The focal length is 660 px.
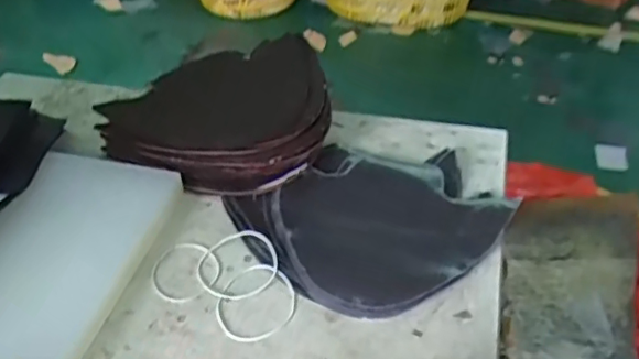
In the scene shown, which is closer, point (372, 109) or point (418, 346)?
point (418, 346)

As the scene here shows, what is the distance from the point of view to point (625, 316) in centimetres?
91.3

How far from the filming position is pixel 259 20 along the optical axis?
2.650 meters

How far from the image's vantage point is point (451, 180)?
22.19 inches

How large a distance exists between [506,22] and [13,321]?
2.529m

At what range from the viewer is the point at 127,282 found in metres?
0.492

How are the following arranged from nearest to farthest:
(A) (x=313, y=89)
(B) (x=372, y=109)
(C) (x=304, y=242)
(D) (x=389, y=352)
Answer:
(D) (x=389, y=352) < (C) (x=304, y=242) < (A) (x=313, y=89) < (B) (x=372, y=109)

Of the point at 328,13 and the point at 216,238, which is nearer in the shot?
the point at 216,238

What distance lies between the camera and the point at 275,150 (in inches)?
21.43

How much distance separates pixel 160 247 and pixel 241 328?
0.104 metres

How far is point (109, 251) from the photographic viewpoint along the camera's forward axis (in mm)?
500

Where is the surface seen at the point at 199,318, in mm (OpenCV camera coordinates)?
(-86, 100, 471)

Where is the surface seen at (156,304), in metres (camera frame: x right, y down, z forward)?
(-0.119, 0.092, 0.481)

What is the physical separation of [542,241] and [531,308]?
168mm

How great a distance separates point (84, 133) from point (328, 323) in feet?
1.119

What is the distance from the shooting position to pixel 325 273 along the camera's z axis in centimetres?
51.6

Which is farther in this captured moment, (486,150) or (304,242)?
(486,150)

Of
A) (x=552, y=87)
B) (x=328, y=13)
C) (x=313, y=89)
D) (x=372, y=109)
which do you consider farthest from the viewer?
(x=328, y=13)

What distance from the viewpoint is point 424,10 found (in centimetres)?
240.2

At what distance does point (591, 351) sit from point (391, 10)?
175.4cm

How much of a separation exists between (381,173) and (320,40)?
1.712 m

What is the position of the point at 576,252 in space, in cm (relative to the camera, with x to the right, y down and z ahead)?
(42.4, 12.1, 108.1)

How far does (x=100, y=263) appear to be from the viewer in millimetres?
492
